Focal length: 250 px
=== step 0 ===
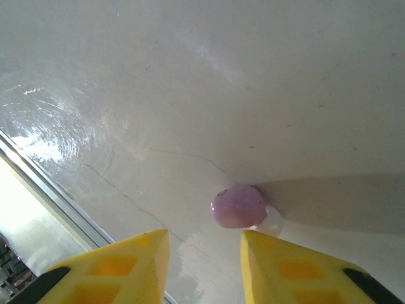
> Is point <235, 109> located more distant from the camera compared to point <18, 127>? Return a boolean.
false
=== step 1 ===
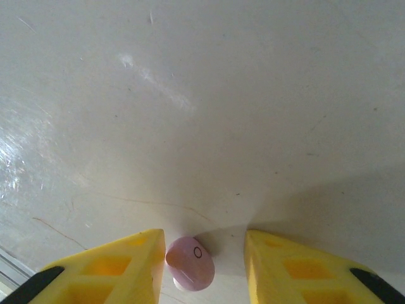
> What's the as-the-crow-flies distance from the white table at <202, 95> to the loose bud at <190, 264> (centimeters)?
Looks like 6.0 cm.
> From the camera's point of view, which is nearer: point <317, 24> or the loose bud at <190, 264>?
It's point <317, 24>.
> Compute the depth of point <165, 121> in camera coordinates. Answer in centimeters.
7.9 cm or so.
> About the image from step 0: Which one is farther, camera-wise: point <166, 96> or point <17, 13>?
Point <17, 13> is more distant.
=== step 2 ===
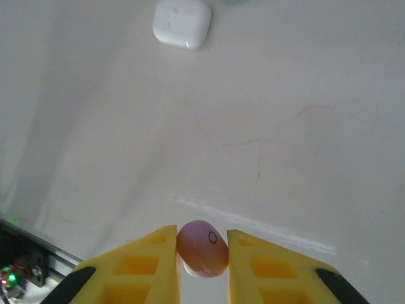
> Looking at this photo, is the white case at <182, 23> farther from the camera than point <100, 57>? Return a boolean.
false
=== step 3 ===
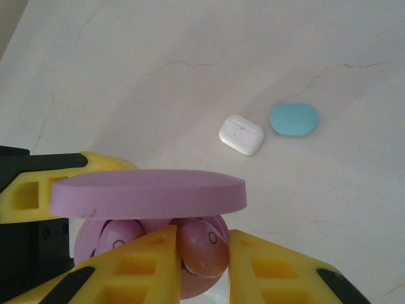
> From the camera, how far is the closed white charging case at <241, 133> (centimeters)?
About 33.6 cm from the camera.
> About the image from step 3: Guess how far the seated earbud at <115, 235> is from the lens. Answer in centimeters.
It's about 8.4 cm away.
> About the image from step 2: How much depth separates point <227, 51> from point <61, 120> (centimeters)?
The gap is 11.0 cm.
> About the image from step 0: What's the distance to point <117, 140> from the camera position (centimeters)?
I'd say 12.8 cm.
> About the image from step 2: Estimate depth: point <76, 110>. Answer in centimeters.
Approximately 33.6 cm.
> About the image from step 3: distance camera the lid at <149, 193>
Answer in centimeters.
Roughly 6.1 cm.
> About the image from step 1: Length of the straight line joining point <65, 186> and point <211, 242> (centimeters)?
Close to 7.1 cm.
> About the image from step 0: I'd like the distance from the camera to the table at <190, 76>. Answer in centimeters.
8.5 cm, roughly.
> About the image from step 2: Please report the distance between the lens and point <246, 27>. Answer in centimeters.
Around 23.0 cm.
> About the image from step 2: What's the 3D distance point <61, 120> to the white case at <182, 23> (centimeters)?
22.8 cm
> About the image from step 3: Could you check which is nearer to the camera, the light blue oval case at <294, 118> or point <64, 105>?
The nearer one is the light blue oval case at <294, 118>.
